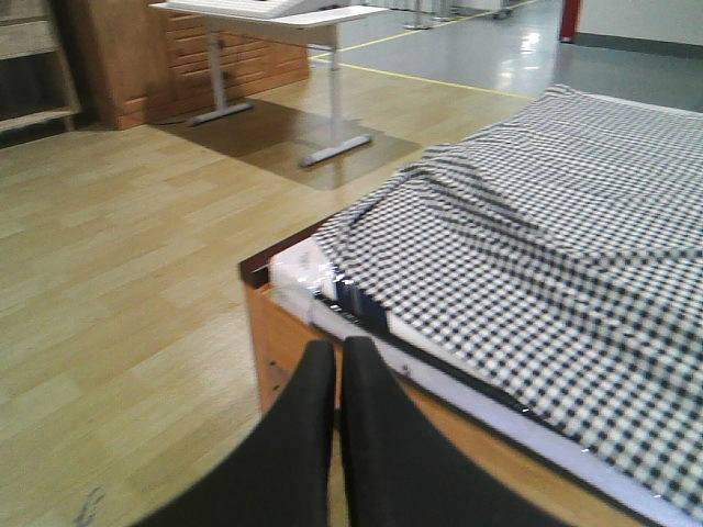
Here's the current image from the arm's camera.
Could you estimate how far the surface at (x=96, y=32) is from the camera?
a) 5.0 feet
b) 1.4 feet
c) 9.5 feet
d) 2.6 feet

c

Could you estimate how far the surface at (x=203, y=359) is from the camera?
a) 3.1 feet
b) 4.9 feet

b

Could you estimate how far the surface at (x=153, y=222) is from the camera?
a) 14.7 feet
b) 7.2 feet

b

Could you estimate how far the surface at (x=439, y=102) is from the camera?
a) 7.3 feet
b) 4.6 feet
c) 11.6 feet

c

